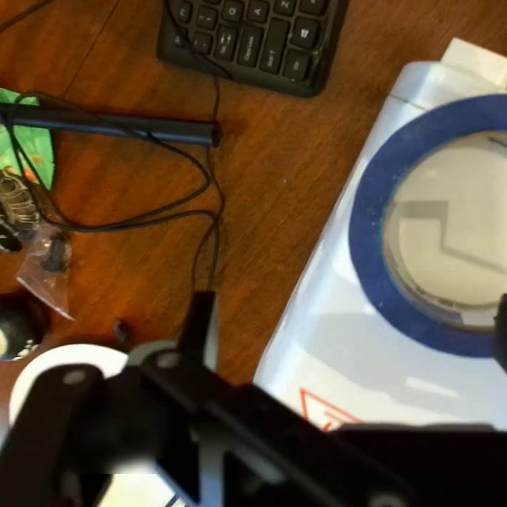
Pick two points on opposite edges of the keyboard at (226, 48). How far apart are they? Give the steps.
Actual size ≈ 14.1 cm
Opposite edges: (157, 48), (335, 48)
Apparent size = 335 - 157 = 178 px
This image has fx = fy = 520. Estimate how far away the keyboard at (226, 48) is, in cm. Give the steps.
Depth = focal length × actual size / apparent size = 520 × 14.1 / 178 = 41.2 cm
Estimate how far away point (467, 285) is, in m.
0.241
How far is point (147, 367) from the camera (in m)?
0.112
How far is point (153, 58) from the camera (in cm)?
43.7
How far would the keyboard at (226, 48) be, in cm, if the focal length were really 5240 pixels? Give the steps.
Depth = focal length × actual size / apparent size = 5240 × 14.1 / 178 = 415.1 cm
